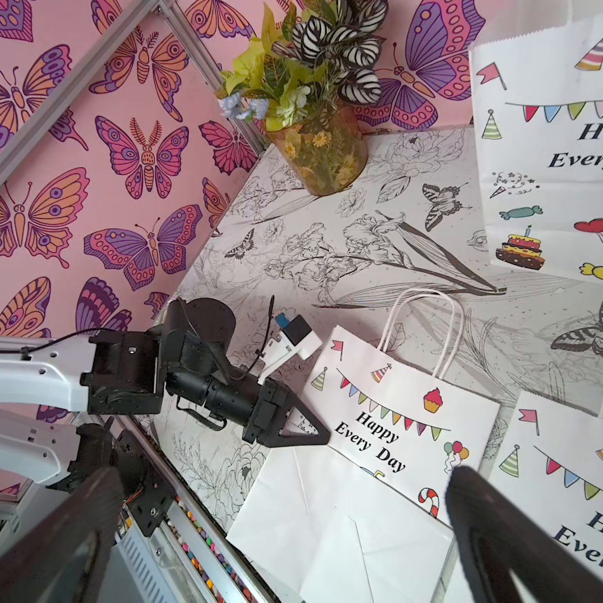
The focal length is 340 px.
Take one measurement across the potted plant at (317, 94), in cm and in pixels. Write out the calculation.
Physical size ≈ 23.6 cm
Edge pixels: (223, 87), (378, 100)
Apparent size = √((378 − 223)² + (100 − 87)²) = 156 px
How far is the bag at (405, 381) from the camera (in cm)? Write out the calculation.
Physical size ≈ 22.6 cm
Edge pixels: (332, 333), (488, 437)
Apparent size = √((488 − 332)² + (437 − 333)²) = 187 px
Depth = focal length × physical size ÷ apparent size = 340 × 22.6 ÷ 187 = 41.1 cm
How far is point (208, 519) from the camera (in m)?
0.487
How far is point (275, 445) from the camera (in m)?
0.393
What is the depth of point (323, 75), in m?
0.484
